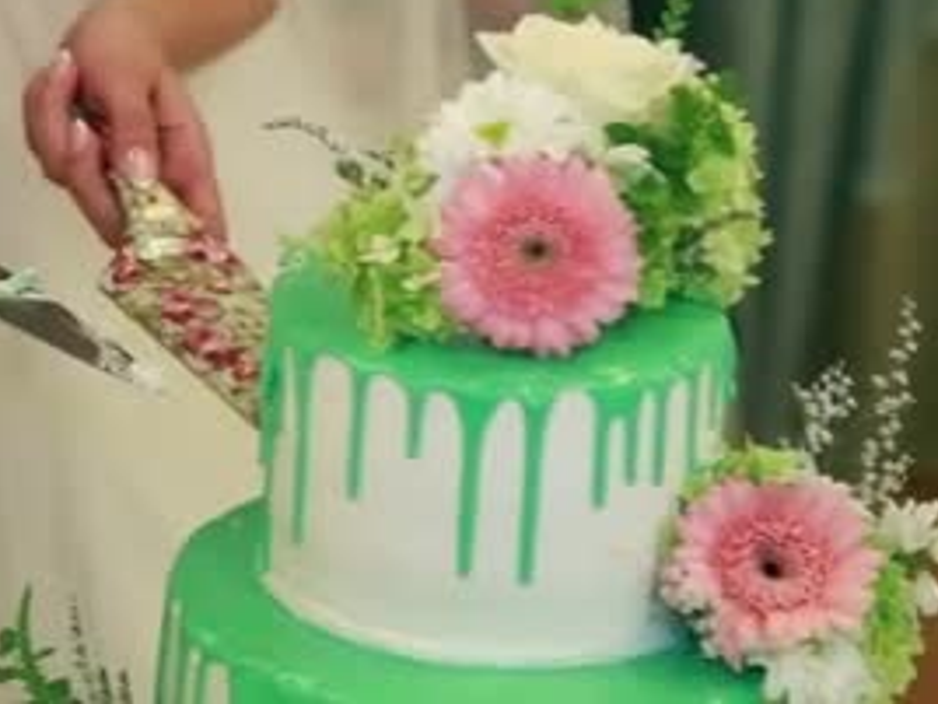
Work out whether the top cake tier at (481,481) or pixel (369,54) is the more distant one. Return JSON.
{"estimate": "pixel (369,54)"}
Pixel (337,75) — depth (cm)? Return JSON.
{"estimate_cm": 230.6}
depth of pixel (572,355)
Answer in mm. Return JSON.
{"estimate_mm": 1618}
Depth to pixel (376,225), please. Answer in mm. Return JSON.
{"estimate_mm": 1621}
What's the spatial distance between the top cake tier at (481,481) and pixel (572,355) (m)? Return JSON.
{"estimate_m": 0.055}
